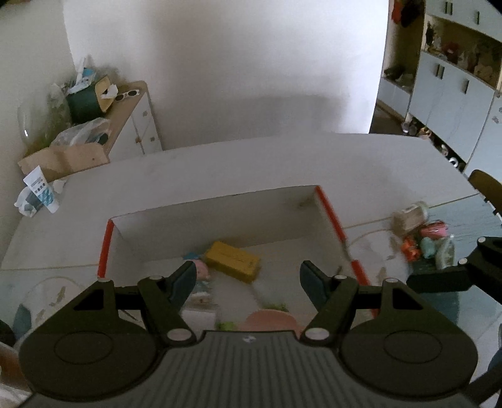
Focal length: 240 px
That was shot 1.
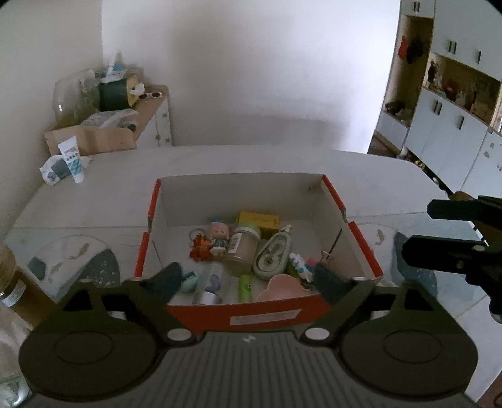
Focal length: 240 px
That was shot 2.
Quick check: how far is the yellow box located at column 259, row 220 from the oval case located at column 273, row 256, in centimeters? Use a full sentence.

In the real scene, the yellow box located at column 259, row 220 and the oval case located at column 273, row 256 are separated by 7.1 cm, point to point.

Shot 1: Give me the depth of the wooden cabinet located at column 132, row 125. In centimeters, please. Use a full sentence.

From the look of it, the wooden cabinet located at column 132, row 125 is 74.2 cm from the camera.

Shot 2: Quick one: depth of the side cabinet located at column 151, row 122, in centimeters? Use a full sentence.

The side cabinet located at column 151, row 122 lies at roughly 78.6 cm from the camera.

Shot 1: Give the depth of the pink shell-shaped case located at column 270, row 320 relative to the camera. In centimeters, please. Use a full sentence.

The pink shell-shaped case located at column 270, row 320 is at a depth of 25.6 cm.

